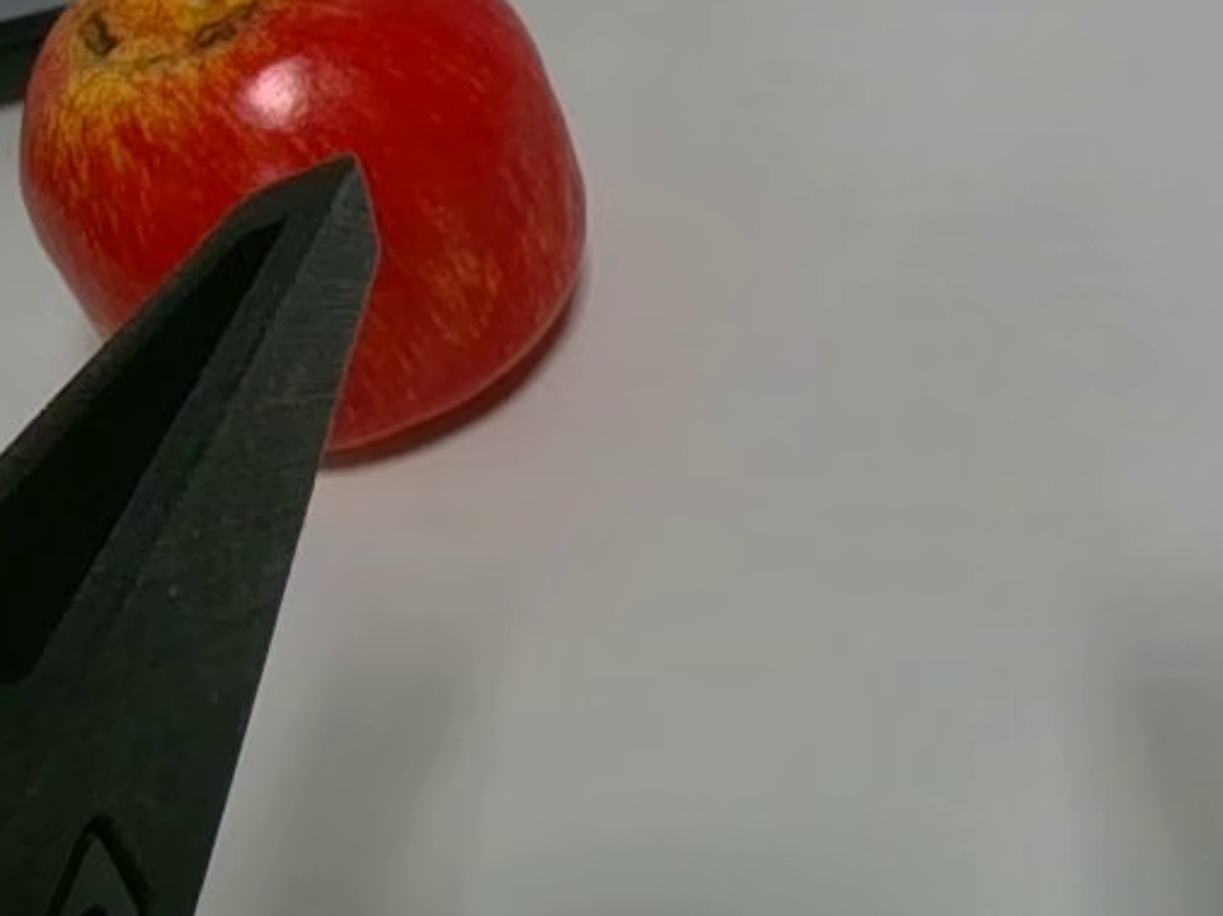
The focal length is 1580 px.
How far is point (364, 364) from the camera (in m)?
0.222
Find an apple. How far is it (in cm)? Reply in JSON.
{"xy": [296, 37], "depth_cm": 21.8}
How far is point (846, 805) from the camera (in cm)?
19.5
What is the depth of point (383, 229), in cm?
21.7
